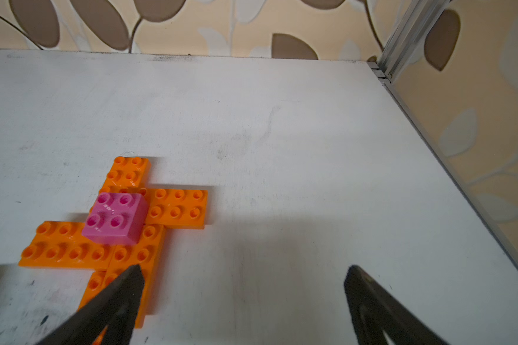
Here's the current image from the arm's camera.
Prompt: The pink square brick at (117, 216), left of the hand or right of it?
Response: Left.

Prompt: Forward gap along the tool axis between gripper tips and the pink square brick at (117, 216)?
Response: 58 mm.

